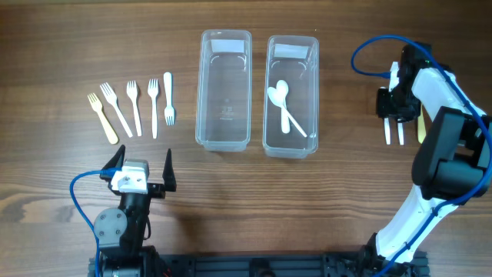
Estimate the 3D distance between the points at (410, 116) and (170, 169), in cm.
58.2
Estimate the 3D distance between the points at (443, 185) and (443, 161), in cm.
3.5
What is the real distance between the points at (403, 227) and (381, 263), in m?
0.11
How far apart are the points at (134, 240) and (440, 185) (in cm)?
52.6
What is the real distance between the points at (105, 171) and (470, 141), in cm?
64.2
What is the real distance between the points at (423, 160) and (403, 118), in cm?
35.5
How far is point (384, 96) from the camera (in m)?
0.87
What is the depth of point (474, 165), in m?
0.51
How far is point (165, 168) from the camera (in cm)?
70.5
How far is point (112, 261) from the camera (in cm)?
63.6
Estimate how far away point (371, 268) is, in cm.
69.5
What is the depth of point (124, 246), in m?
0.59
